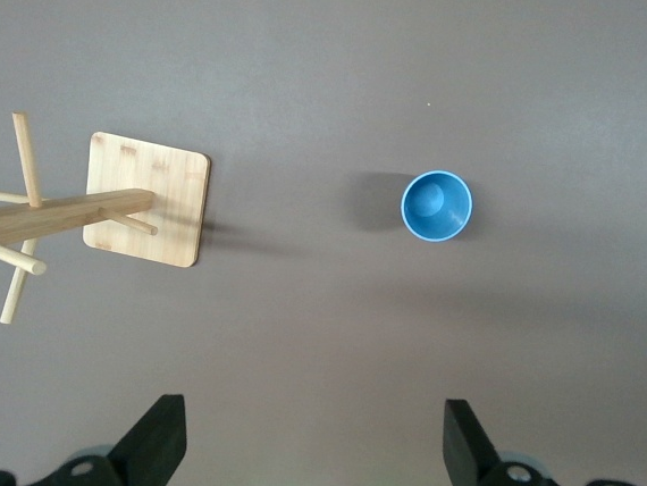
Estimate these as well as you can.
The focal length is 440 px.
From the viewpoint of this photo, the surface at 478,2 is 54.1 cm away.
Straight-line distance, the surface at 50,34 to the surface at 478,2: 54.9 cm.
The estimated distance from the surface at 337,433 to the surface at 388,134 is 44.6 cm.
The distance from the camera to the surface at 50,34 is 59.3 cm.
The surface at 337,433 appears at a camera distance of 66.2 cm.
The depth of the surface at 388,134 is 58.0 cm.
